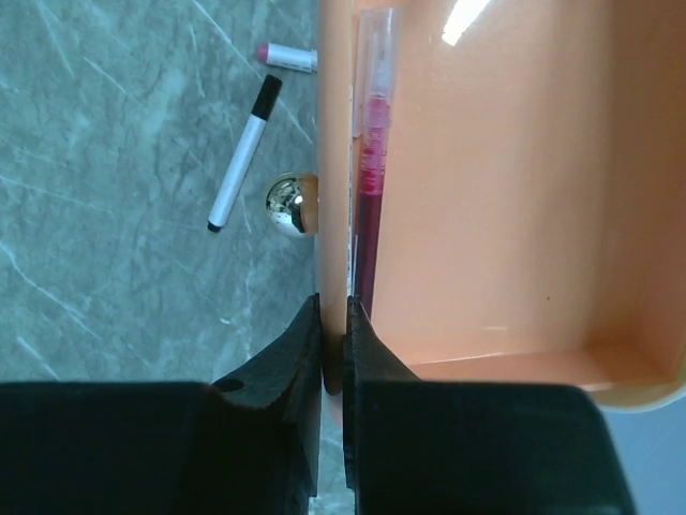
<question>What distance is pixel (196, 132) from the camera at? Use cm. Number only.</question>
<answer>30.4</answer>
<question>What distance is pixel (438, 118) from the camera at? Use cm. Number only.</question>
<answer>18.6</answer>
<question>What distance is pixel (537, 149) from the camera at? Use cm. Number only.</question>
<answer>20.2</answer>
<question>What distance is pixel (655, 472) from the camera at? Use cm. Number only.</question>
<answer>41.9</answer>
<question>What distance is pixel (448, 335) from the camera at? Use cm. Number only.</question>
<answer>21.6</answer>
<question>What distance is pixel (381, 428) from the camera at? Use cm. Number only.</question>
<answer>3.2</answer>
